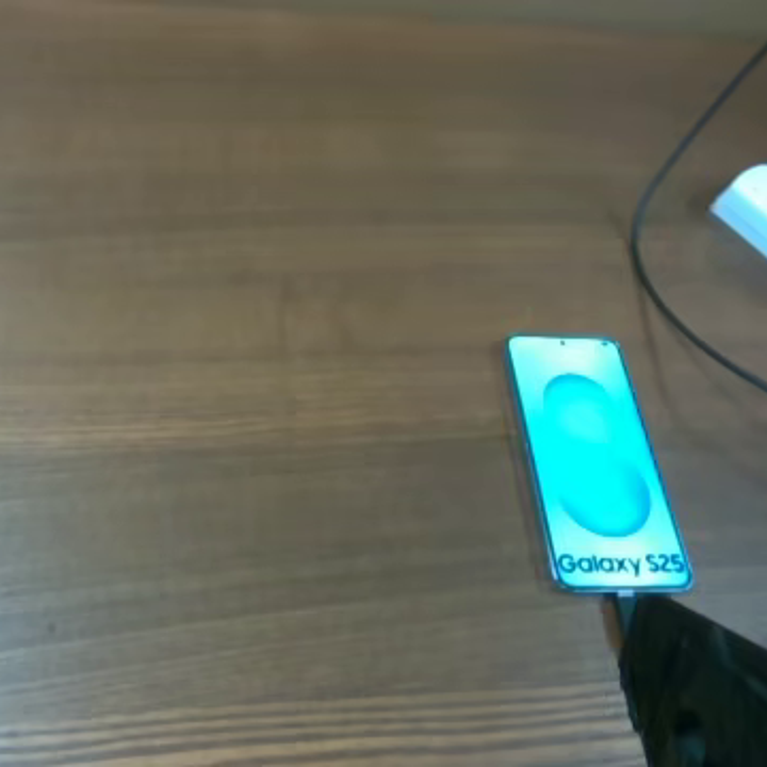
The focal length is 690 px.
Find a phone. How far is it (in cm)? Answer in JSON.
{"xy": [610, 531], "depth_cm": 34.1}
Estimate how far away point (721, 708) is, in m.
0.07
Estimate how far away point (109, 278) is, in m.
0.40
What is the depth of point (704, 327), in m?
0.43
